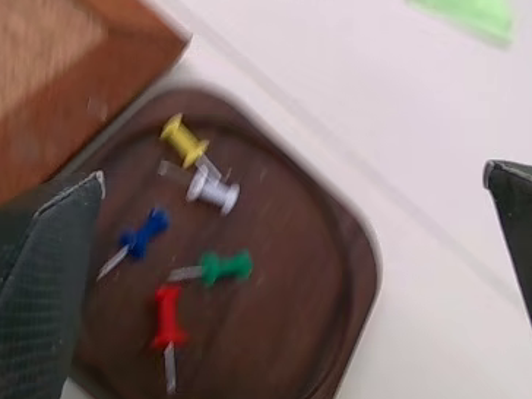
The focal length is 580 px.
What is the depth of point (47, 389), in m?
0.075
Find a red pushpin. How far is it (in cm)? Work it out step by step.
Location: (168, 336)
Edges: (166, 387), (172, 285)
Apparent size = √((172 − 166)² + (387 − 285)²) = 102 px
Real size ≈ 2.5 cm
Depth = focal length × real size ÷ apparent size = 580 × 2.5 ÷ 102 = 14.2 cm
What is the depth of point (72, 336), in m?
0.086
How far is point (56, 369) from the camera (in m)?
0.078
